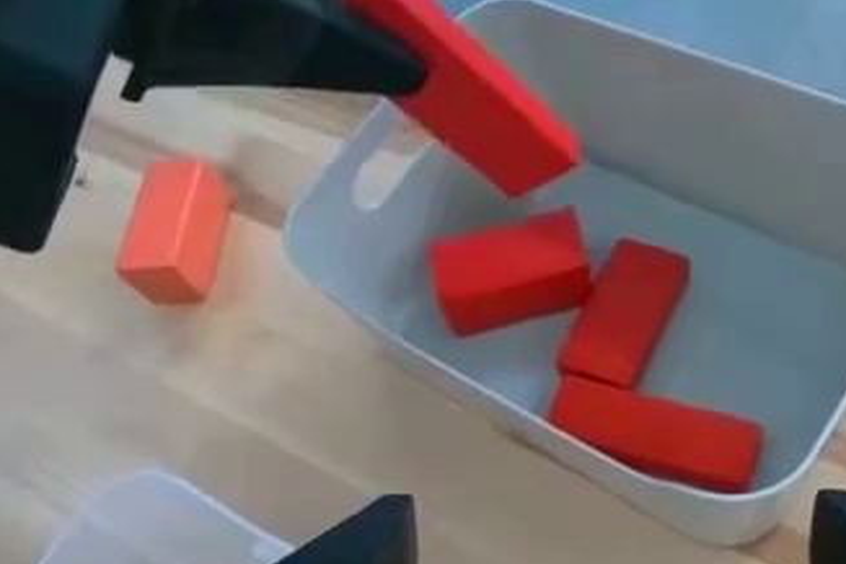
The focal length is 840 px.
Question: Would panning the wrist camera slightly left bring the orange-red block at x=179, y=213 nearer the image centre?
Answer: Yes

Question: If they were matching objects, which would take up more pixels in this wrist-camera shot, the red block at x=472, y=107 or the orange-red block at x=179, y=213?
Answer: The red block

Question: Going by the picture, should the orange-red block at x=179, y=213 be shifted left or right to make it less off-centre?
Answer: Right

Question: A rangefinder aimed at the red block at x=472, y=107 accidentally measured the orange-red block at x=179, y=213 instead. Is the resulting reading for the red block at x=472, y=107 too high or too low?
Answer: Too high

